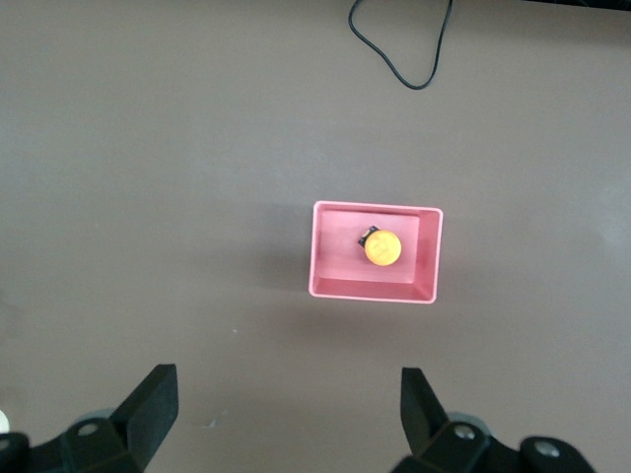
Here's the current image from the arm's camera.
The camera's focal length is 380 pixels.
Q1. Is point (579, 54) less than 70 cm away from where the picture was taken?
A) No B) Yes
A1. B

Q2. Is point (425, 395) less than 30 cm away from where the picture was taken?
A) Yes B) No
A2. A

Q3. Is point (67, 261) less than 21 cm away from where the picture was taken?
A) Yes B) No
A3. B

